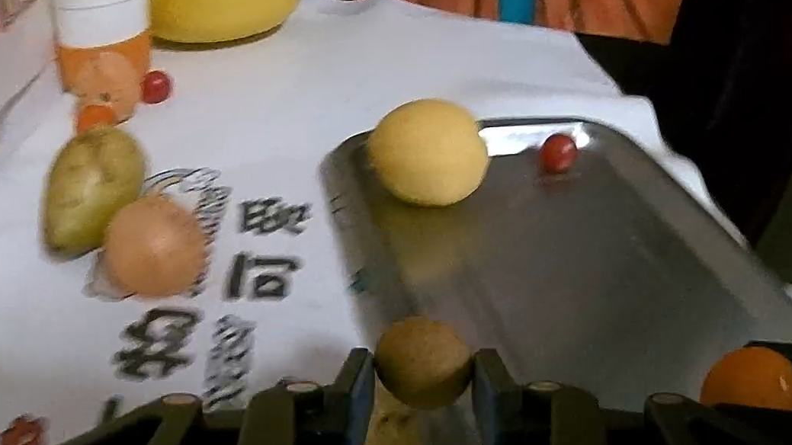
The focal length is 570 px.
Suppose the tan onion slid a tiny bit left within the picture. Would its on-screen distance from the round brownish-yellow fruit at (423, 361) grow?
yes

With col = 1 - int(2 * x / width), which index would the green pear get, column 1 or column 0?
column 1

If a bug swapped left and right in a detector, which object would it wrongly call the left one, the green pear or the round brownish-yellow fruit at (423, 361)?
the round brownish-yellow fruit

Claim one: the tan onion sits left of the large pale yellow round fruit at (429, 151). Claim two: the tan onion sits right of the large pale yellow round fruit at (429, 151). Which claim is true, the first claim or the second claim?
the first claim

